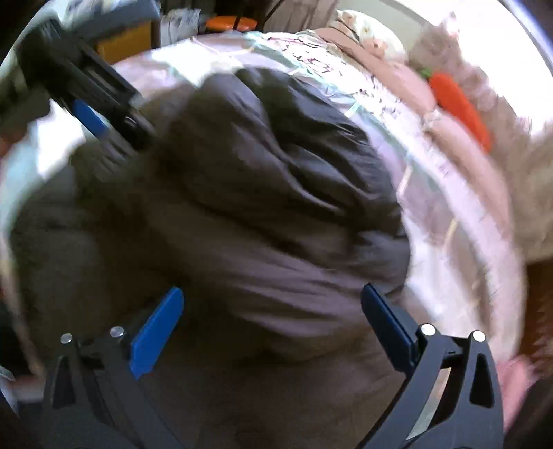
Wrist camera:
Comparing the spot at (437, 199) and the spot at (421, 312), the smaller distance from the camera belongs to the spot at (421, 312).
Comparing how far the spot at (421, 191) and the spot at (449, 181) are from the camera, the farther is the spot at (449, 181).
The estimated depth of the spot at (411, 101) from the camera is twenty-eight inches.
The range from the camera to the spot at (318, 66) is twenty-five inches.
